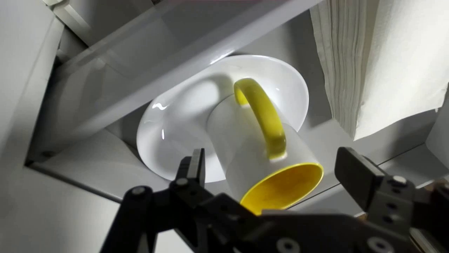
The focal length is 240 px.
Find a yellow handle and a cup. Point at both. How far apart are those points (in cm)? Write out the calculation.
Yellow handle: at (250, 93), depth ≈ 18.5 cm
Cup: at (272, 167), depth ≈ 18.4 cm
Gap across the image ≈ 5.9 cm
Depth gap = 18.5 - 18.4 = 0.1 cm
Total distance = sqrt(gap across the image^2 + depth gap^2) = sqrt(5.9^2 + 0.1^2) = 5.9 cm
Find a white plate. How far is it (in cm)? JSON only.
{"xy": [172, 134], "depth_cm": 25.2}
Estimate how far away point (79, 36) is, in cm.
22.3
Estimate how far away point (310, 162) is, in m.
0.190
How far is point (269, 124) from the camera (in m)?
0.170
